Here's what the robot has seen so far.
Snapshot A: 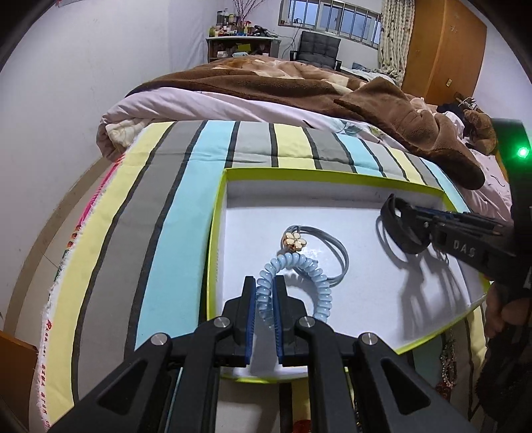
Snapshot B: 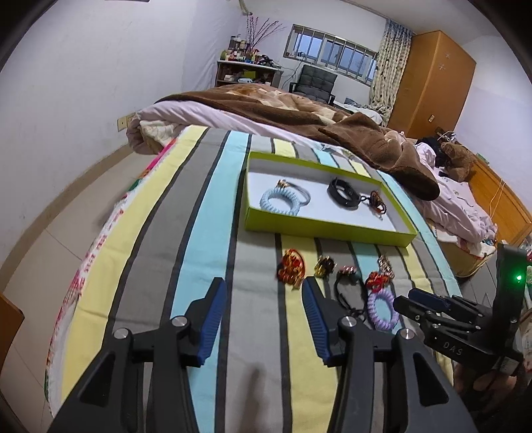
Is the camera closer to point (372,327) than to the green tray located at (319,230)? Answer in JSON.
{"value": true}
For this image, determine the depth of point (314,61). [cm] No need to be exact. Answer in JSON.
{"value_cm": 194}
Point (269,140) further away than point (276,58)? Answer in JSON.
{"value": false}
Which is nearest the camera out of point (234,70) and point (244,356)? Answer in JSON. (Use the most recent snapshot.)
{"value": "point (244,356)"}
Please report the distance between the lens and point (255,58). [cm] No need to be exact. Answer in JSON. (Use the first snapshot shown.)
{"value_cm": 102}
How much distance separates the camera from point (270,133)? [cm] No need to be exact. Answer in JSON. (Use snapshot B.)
{"value_cm": 59}
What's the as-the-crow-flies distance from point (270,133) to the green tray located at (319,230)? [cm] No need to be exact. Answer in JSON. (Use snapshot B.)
{"value_cm": 46}
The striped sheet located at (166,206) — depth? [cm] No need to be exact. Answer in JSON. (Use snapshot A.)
{"value_cm": 17}
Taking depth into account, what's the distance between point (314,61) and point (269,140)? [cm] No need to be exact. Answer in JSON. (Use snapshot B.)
{"value_cm": 257}
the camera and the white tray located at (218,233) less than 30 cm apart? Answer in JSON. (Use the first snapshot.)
{"value": true}
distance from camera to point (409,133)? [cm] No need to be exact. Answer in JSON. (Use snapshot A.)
{"value_cm": 43}
